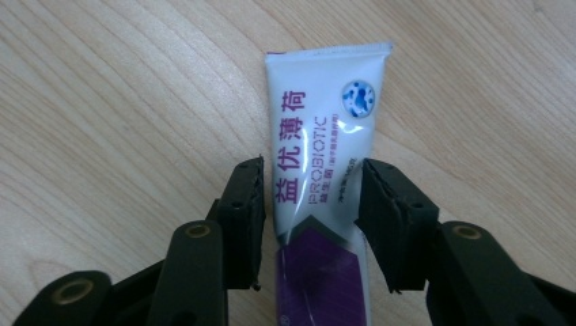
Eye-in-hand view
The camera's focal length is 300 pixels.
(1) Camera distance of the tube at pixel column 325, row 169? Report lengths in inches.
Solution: 3.4
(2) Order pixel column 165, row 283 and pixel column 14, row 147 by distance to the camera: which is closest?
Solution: pixel column 165, row 283
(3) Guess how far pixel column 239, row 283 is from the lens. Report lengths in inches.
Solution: 2.9
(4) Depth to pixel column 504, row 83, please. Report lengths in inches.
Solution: 4.9
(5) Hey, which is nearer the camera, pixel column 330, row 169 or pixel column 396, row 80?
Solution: pixel column 330, row 169
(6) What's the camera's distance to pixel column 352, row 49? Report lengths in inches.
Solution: 3.8
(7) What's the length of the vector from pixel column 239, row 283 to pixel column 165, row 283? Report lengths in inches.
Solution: 1.0
